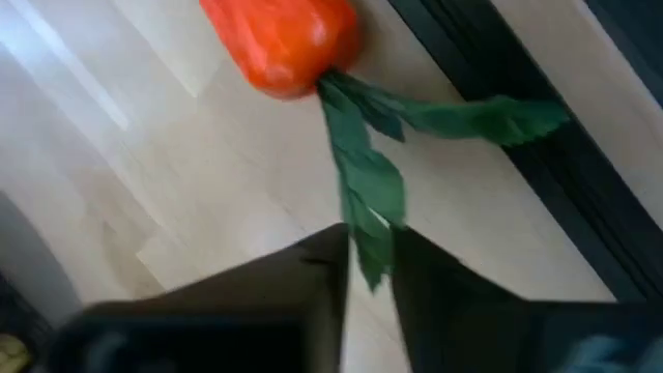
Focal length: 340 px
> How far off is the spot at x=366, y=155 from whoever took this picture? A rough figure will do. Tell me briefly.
Somewhere near 9 centimetres.
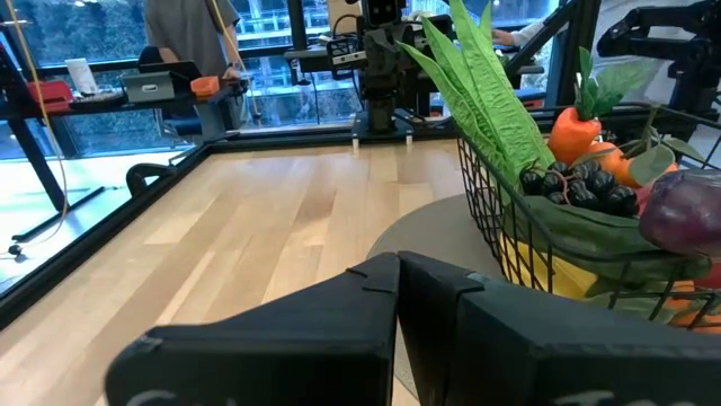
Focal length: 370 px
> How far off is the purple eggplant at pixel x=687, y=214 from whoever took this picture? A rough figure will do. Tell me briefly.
Somewhere near 16 centimetres.
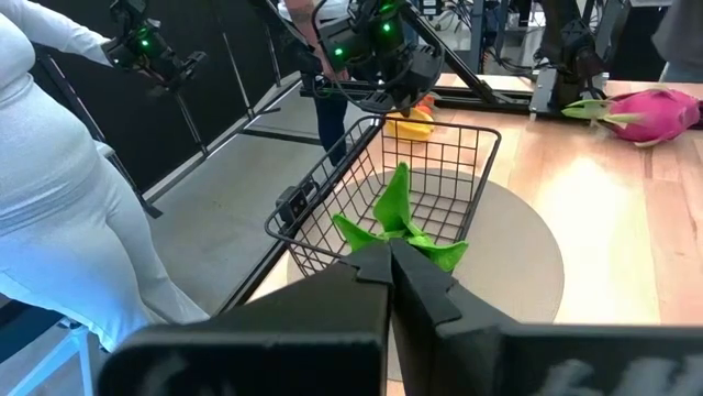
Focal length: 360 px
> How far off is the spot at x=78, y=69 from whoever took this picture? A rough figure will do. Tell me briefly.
Somewhere near 174 centimetres.
